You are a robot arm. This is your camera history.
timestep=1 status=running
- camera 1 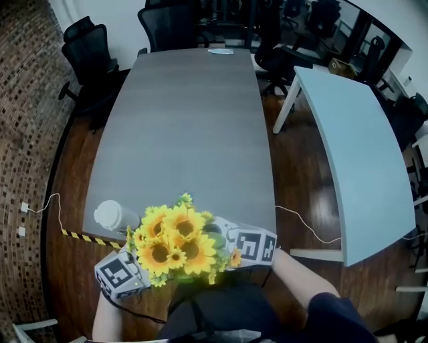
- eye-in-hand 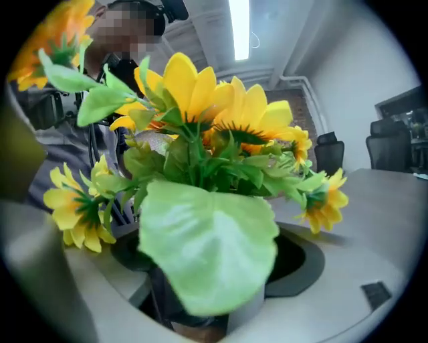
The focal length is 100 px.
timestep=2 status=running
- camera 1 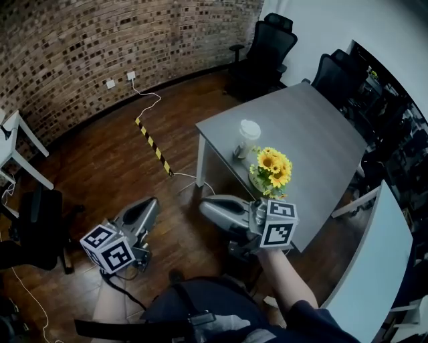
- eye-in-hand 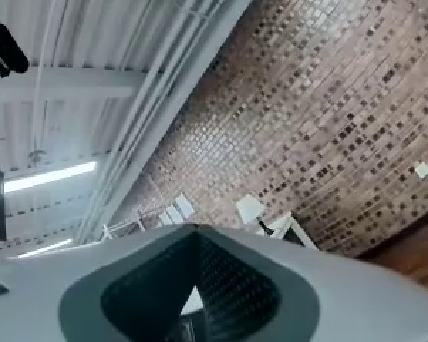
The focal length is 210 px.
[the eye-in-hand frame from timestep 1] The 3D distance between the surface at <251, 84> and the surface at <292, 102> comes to 94 cm.
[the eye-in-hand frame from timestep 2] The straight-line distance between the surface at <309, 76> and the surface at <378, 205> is 115 cm.
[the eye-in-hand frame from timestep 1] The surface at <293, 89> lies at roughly 153 cm from the camera.
